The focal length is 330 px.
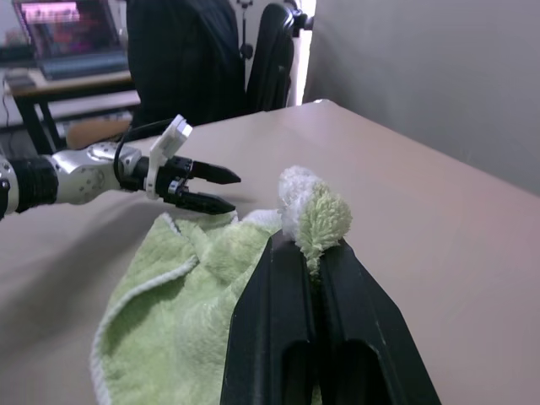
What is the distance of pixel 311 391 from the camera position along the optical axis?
63mm

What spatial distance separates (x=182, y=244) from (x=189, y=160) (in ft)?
0.41

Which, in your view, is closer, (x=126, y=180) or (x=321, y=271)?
(x=321, y=271)

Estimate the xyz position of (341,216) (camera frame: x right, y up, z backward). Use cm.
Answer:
(1.8, -0.3, -8.1)

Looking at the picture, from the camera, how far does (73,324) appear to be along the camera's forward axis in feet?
1.08

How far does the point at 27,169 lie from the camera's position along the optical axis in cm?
34.3

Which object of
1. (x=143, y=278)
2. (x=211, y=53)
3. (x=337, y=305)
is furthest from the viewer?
(x=211, y=53)

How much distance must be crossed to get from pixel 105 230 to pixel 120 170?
0.09 m

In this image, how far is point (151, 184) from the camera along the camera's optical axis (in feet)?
1.39

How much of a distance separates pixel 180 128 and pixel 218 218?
0.13 meters

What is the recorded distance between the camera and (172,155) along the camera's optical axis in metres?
0.43

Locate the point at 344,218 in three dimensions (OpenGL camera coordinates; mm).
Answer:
(19, -4, -82)

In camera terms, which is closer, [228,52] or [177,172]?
[177,172]

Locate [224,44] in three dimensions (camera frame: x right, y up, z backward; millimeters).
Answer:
(-121, 456, -954)

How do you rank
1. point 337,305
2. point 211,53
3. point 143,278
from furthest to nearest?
point 211,53 → point 143,278 → point 337,305

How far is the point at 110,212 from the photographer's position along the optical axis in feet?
1.58

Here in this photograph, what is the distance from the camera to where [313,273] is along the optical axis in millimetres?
73

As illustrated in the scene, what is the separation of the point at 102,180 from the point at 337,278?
0.41 metres

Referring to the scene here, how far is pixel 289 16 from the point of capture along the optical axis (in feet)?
3.00

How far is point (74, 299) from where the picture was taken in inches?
13.98

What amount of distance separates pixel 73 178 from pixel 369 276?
39.4 centimetres

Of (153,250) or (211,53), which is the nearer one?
(153,250)

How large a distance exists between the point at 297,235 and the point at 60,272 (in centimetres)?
40.4
